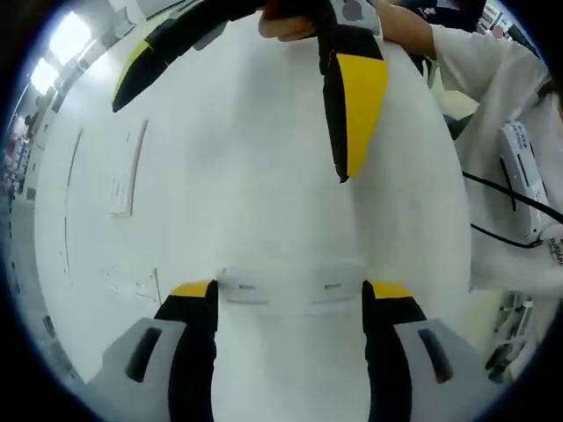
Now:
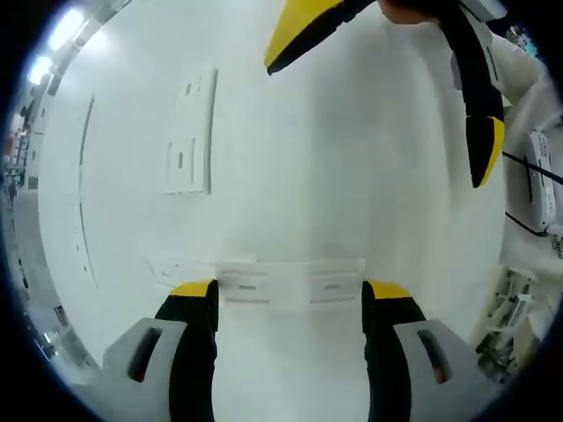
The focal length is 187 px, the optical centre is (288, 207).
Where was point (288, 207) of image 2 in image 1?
[174, 225]
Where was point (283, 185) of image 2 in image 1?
[172, 208]
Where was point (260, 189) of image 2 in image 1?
[159, 211]
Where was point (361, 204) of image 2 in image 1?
[230, 224]
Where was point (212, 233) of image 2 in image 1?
[133, 244]
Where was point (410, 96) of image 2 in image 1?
[299, 112]
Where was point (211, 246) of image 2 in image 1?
[132, 254]
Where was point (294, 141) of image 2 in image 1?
[181, 173]
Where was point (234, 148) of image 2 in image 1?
[148, 180]
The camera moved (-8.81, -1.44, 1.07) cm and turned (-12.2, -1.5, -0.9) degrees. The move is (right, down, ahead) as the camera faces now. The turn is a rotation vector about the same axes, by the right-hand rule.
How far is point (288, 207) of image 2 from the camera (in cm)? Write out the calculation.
Same point in image 1: (174, 225)
Lens distortion: too large to triangulate
Depth ≈ 12.1 cm
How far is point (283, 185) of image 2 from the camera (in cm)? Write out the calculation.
Same point in image 1: (172, 208)
Lens distortion: too large to triangulate
Depth ≈ 12.0 cm
